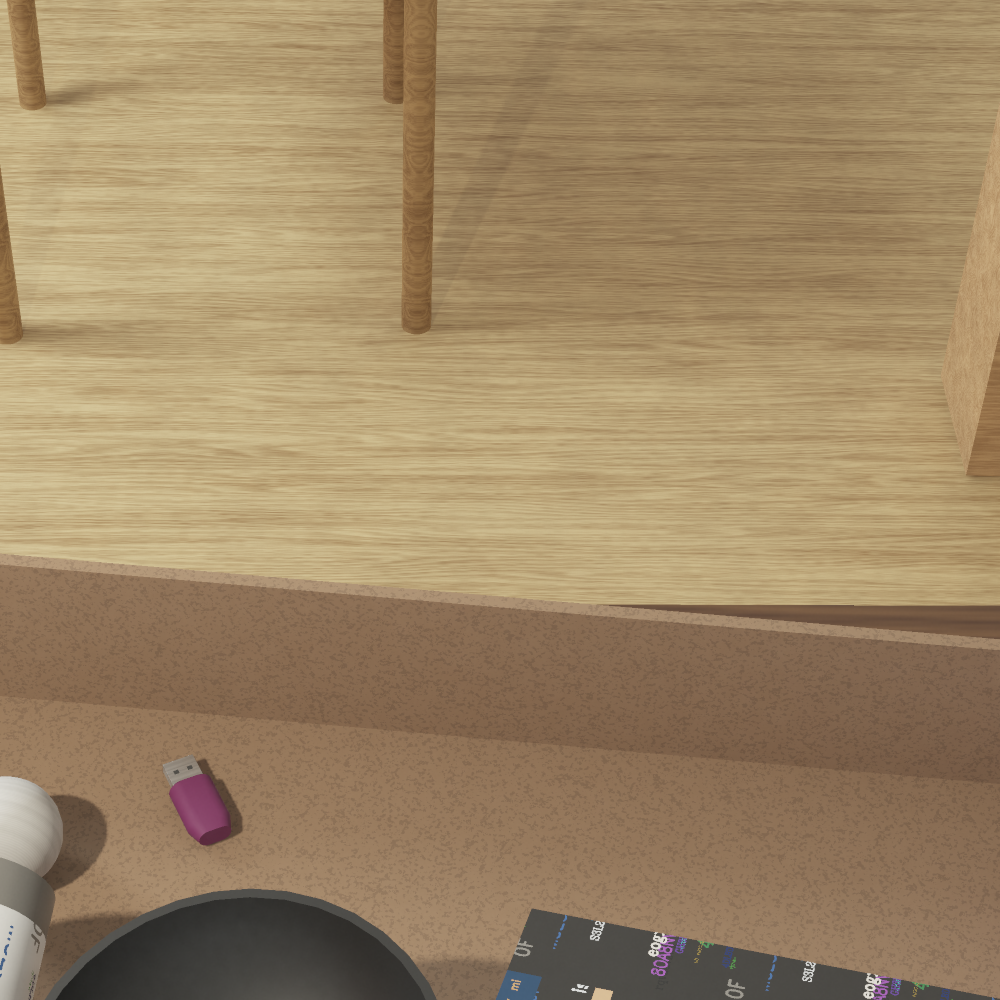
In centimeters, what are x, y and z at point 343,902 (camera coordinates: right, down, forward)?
(-5.5, 14.2, 83.1)

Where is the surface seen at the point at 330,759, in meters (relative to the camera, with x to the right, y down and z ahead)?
(-0.063, 0.097, 0.878)

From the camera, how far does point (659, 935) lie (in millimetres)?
740

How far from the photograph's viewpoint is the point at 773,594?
1.98 metres

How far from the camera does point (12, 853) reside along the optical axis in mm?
804

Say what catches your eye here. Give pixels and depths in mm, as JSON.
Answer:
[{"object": "USB stick", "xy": [197, 801], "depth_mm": 849}]

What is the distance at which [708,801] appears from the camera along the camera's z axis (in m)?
0.87

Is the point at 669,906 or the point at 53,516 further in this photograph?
the point at 53,516

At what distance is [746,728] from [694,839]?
46 millimetres

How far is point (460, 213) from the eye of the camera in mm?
2348

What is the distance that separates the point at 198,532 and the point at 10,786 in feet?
3.93

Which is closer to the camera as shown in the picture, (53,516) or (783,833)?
(783,833)

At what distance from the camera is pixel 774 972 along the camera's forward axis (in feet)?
2.38

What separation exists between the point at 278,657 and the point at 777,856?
0.643 ft

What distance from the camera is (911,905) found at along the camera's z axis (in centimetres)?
83.9

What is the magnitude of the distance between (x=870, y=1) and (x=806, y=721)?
1.93 meters

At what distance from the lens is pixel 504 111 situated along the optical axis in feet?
8.14
